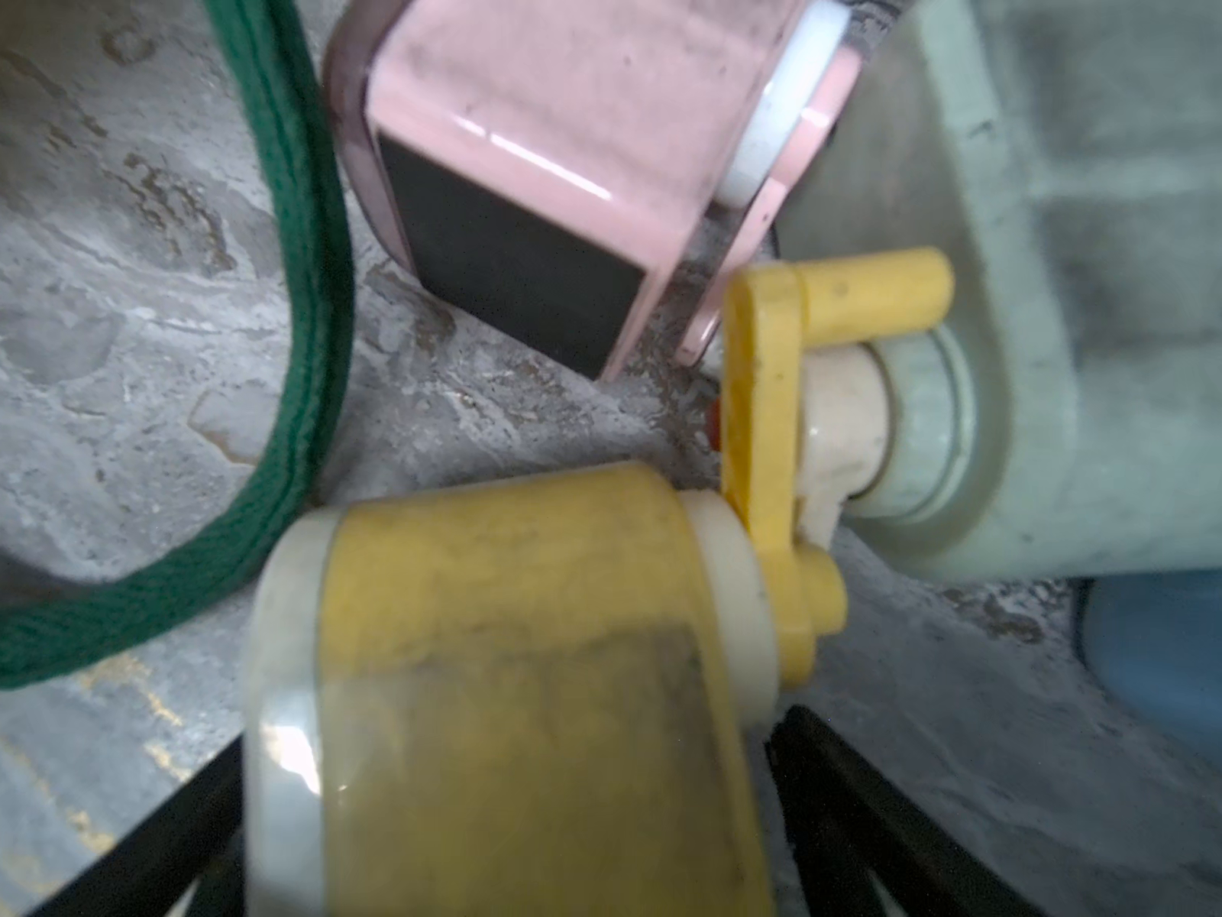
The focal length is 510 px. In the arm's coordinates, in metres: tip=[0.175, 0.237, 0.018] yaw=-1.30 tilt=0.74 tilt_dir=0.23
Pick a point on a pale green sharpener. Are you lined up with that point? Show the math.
Pale green sharpener: pixel (1100, 316)
Where the gripper would land if it went straight down: (550, 745)
Gap right in the image ≈ 0.069 m
Gap up in the image ≈ 0.057 m
Image right, in the arm's axes = (cos(yaw), sin(yaw)) = (cos(-1.30), sin(-1.30)) = (0.267, -0.964)
Image up, in the arm's axes = (-sin(yaw), cos(yaw)) = (0.964, 0.267)
Move = gap right × image right + gap up × image up = 0.069 × (0.267, -0.964) + 0.057 × (0.964, 0.267) = (0.073, -0.051) m
Target = tip + move = (0.175, 0.237) + (0.073, -0.051) = (0.248, 0.186) m
Length of the move = √(0.073² + (-0.051)²) = 0.089 m
Lined up (within 0.02 m)? 0.089 ≥ 0.02, so no
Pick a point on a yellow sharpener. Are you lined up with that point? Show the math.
Yellow sharpener: pixel (505, 603)
Where the gripper would land if it went straight down: (550, 745)
Gap right in the image ≈ -0.007 m
Gap up in the image ≈ 0.023 m
Image right, in the arm's axes = (cos(yaw), sin(yaw)) = (cos(-1.30), sin(-1.30)) = (0.267, -0.964)
Image up, in the arm's axes = (-sin(yaw), cos(yaw)) = (0.964, 0.267)
Move = gap right × image right + gap up × image up = -0.007 × (0.267, -0.964) + 0.023 × (0.964, 0.267) = (0.020, 0.013) m
Target = tip + move = (0.175, 0.237) + (0.020, 0.013) = (0.195, 0.250) m
Length of the move = √(0.020² + 0.013²) = 0.024 m
Lined up (within 0.02 m)? 0.024 ≥ 0.02, so no
